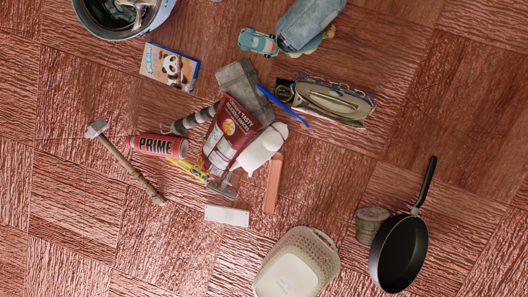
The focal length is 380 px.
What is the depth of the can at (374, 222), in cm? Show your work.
Endpoints: (370, 205), (370, 246)
True size ≈ 10.4 cm
Apparent size = 246 − 205 = 41 px
Distance from the camera = focal length × true size / apparent size = 380 × 10.4 / 41 = 96.4 cm
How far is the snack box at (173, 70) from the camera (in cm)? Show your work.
Endpoints: (142, 56), (196, 77)
True size ≈ 15.5 cm
Apparent size = √((196 − 142)² + (77 − 56)²) = 58 px
Distance from the camera = focal length × true size / apparent size = 380 × 15.5 / 58 = 101.6 cm
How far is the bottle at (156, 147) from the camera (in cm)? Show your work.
Endpoints: (125, 140), (188, 149)
True size ≈ 18.1 cm
Apparent size = √((188 − 125)² + (149 − 140)²) = 64 px
Distance from the camera = focal length × true size / apparent size = 380 × 18.1 / 64 = 107.5 cm
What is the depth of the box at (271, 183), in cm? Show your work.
Endpoints: (278, 151), (268, 215)
True size ≈ 17.5 cm
Apparent size = √((278 − 268)² + (215 − 151)²) = 65 px
Distance from the camera = focal length × true size / apparent size = 380 × 17.5 / 65 = 102.3 cm
